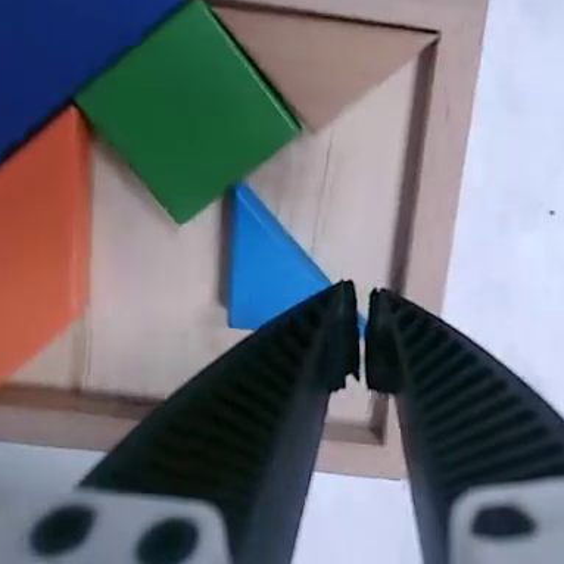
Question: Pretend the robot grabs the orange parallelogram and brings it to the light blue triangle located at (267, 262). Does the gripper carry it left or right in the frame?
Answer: Right

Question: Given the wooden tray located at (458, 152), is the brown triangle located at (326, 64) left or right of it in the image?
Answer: Left

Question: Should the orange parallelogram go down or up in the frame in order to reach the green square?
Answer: Up

